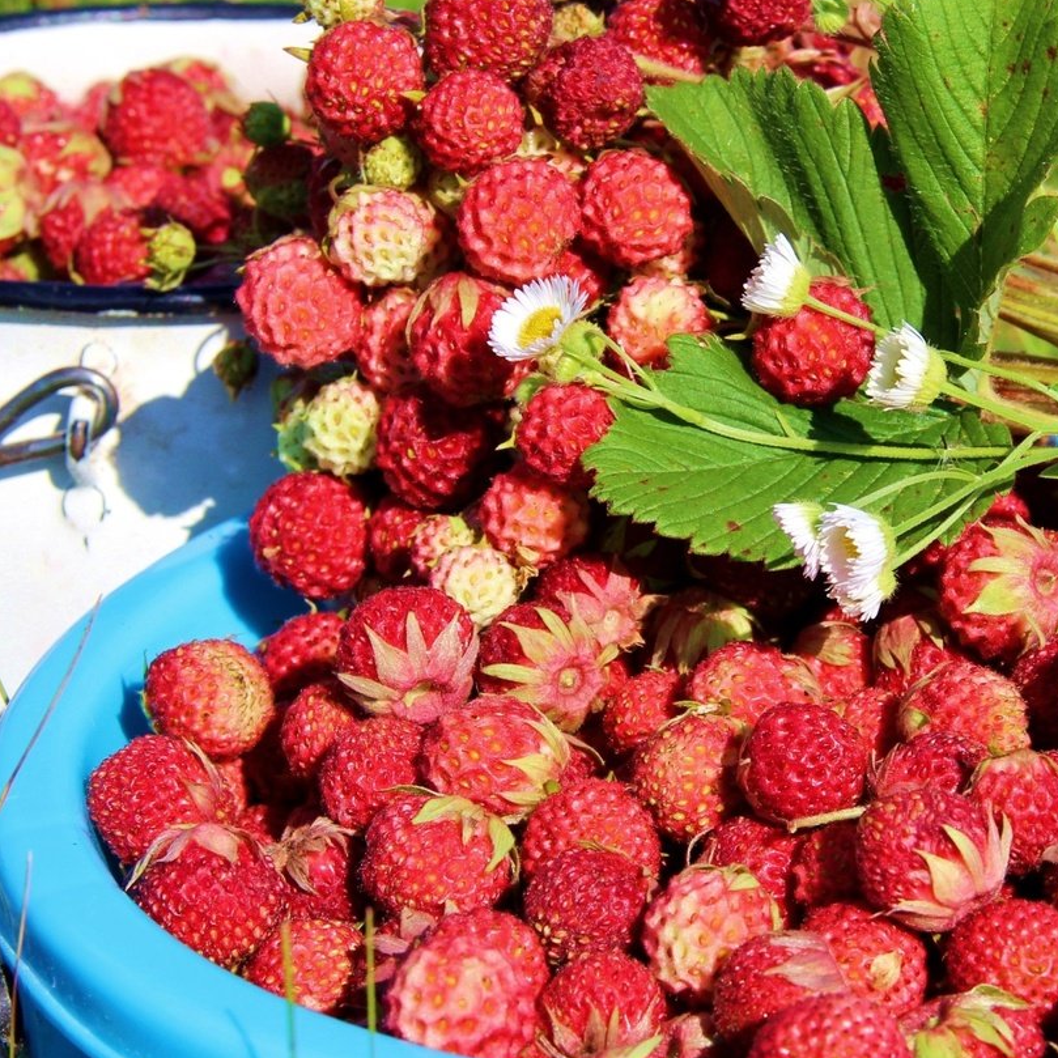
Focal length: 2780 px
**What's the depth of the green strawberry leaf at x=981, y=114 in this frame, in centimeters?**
Somewhere near 31 centimeters.

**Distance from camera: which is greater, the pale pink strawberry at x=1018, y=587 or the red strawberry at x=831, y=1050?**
Probably the pale pink strawberry.

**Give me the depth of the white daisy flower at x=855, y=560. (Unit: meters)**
It's about 0.29 meters away.

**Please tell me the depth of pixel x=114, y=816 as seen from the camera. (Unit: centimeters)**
I'd say 30 centimeters.

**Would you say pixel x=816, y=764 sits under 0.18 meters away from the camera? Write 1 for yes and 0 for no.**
0

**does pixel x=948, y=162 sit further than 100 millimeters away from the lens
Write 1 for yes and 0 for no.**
1

